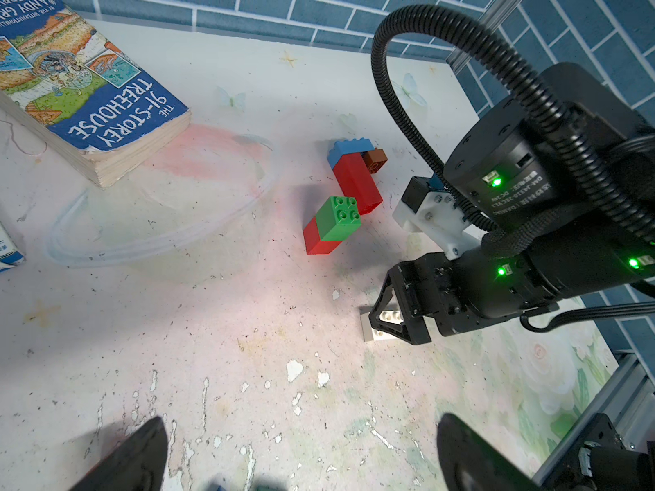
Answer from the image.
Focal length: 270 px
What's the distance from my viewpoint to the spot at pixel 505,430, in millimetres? 388
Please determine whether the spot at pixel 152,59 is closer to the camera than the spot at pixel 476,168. No
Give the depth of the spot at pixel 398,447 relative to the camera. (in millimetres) 308
